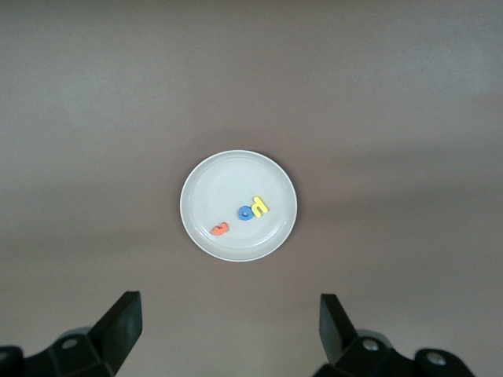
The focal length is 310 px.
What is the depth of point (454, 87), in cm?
49.0
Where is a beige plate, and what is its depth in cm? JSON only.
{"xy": [203, 228], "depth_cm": 54.4}
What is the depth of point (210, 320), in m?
0.60
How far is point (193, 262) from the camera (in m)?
0.57
